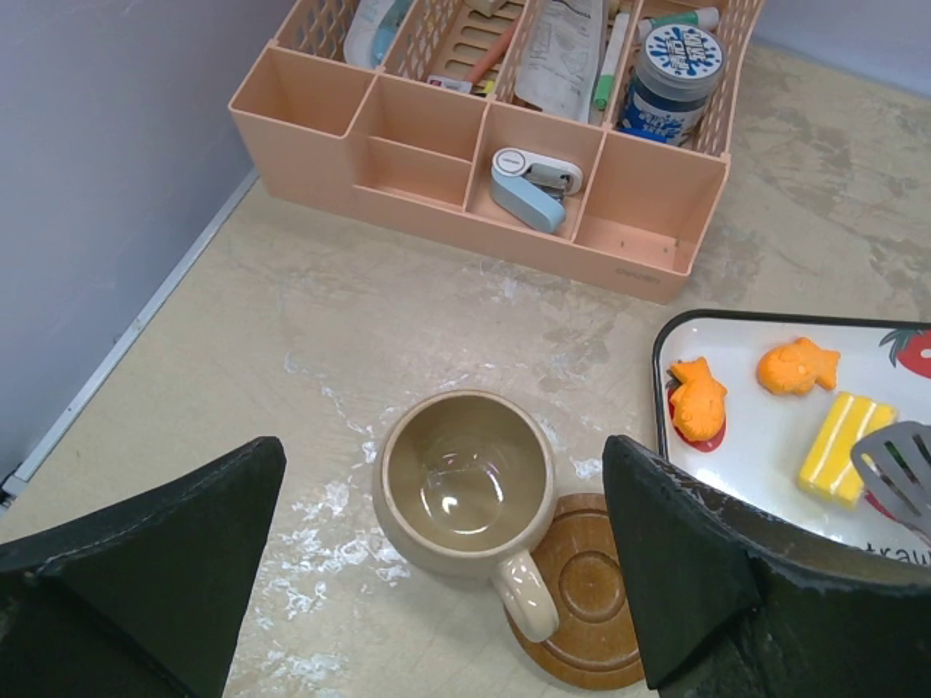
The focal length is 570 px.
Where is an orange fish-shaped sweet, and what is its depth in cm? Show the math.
Location: (800, 364)
Opposite edges: (798, 339), (798, 394)
Size in pixels = 394 - 339 = 55 px
Physical size ≈ 3.9 cm
Distance from the camera = focal length · physical size / size in pixels = 570 · 3.9 / 55 = 40.4 cm
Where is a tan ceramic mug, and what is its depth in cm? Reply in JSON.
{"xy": [463, 493], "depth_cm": 35.3}
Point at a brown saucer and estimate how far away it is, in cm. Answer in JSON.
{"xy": [592, 653], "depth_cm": 32.1}
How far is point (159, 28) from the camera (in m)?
0.383
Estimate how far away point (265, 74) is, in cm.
39.3
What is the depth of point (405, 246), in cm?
43.3
